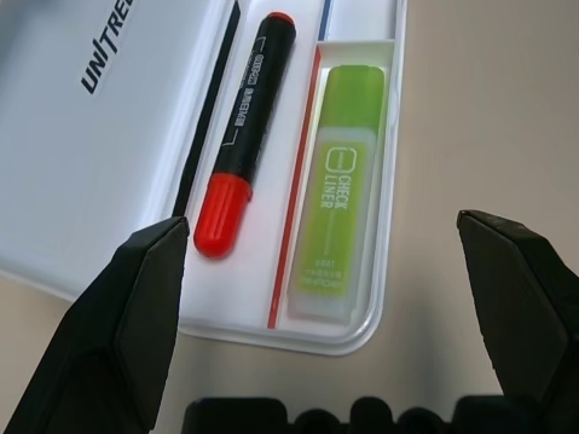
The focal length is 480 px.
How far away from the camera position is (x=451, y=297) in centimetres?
18.2

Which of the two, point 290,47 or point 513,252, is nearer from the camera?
point 513,252

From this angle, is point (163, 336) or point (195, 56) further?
point (195, 56)

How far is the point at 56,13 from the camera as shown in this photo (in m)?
0.16

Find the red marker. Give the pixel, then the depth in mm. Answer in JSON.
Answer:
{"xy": [244, 133], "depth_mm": 202}

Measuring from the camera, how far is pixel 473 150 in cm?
21.0

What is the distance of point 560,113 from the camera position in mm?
212

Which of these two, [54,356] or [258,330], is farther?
[258,330]

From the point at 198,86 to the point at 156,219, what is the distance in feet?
0.23

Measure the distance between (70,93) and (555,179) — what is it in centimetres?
19.1

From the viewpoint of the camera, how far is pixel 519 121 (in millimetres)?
213

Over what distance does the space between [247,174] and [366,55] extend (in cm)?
8.5

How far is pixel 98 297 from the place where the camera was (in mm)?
87

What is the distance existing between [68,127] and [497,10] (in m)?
0.22

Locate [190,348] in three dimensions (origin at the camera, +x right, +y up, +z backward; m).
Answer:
(-0.039, -0.051, -0.186)

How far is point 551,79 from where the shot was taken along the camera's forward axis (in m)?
0.22

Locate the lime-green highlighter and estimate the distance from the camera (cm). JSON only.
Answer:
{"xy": [346, 175], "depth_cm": 18.4}

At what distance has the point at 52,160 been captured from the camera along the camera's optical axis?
15.5 cm

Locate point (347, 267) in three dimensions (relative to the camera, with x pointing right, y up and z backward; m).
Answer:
(0.022, -0.019, -0.180)
